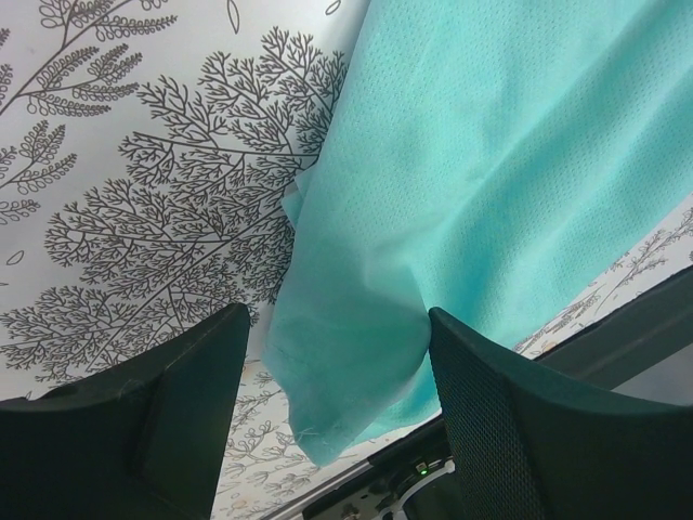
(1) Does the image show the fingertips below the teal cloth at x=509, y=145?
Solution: yes
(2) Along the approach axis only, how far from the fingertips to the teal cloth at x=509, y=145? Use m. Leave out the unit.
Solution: 0.037
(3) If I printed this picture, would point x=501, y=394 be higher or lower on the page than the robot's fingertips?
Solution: lower
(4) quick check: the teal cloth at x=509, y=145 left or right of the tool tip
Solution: right
